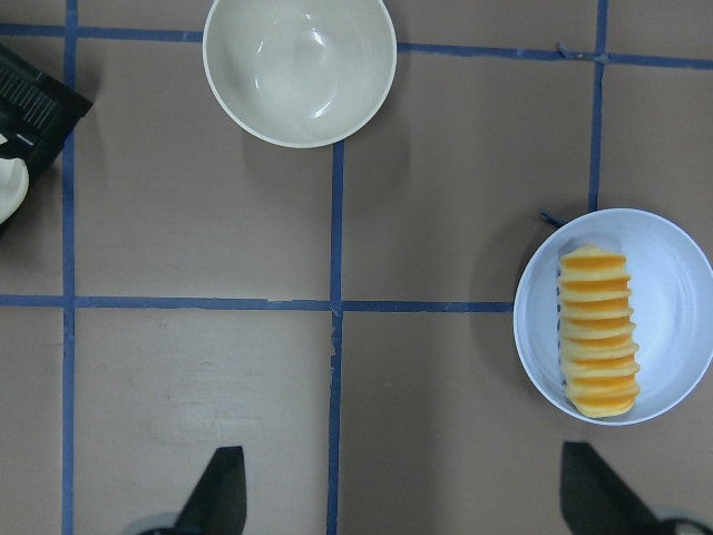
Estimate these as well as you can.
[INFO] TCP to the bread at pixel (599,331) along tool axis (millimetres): 290
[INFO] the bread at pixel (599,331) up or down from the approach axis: down
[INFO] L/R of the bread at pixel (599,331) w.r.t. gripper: right
